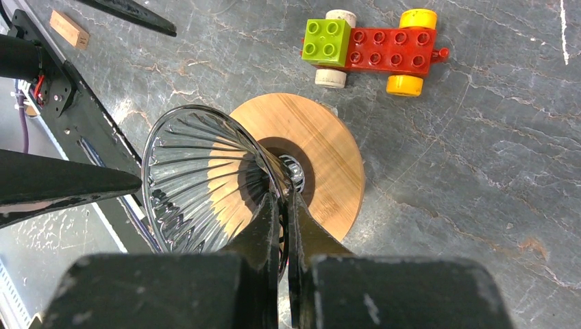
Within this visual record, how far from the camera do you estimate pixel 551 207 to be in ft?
0.71

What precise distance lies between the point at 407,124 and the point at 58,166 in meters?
0.24

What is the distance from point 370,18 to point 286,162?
16.0cm

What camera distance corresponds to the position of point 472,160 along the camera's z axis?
0.24m

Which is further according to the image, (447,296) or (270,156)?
(270,156)

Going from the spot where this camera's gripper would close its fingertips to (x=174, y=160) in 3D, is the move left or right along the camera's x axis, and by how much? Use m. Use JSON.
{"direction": "left", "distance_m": 0.069}

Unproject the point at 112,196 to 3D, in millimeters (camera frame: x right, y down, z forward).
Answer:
(-80, 14, 134)

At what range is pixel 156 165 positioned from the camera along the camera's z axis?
180 millimetres

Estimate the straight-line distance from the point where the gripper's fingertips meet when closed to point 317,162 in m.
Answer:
0.05

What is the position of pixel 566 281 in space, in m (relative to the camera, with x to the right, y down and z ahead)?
(0.205, 0.085, 0.217)

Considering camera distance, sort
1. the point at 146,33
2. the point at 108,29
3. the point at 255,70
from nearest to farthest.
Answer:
1. the point at 255,70
2. the point at 146,33
3. the point at 108,29

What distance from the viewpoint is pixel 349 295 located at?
0.03 m

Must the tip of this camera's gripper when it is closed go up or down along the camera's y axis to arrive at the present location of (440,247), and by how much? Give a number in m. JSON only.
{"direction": "down", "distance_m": 0.053}

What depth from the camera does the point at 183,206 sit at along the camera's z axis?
0.635 ft

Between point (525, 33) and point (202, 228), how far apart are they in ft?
0.88

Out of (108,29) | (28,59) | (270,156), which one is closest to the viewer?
(270,156)

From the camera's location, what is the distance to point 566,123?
209 mm

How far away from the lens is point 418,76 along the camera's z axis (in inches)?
9.00

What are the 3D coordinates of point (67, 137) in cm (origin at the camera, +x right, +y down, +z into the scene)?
(-35.5, -4.5, 47.0)

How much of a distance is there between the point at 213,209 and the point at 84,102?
14.97 inches

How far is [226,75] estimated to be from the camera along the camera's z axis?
1.086ft

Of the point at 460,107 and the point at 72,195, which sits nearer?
the point at 72,195

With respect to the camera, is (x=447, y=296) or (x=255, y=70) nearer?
(x=447, y=296)

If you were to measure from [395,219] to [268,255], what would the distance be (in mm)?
218

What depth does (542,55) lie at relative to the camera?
0.692 ft

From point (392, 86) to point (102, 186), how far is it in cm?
20.9

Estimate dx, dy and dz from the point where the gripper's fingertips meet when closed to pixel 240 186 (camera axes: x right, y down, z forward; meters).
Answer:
(-0.032, -0.002, 0.054)
